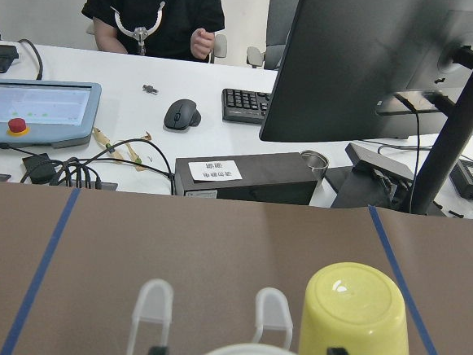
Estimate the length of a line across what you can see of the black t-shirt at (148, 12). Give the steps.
True size: about 53.5 cm
Edge pixels: (82, 12), (222, 12)
Apparent size = 222 - 82 = 140 px
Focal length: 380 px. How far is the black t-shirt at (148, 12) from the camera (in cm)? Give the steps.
Depth = focal length * true size / apparent size = 380 * 53.5 / 140 = 145.2 cm
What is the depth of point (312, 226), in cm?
48.6
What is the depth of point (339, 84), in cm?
52.6
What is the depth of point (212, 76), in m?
1.041
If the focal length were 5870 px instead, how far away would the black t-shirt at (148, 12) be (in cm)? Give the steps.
Depth = focal length * true size / apparent size = 5870 * 53.5 / 140 = 2243.2 cm
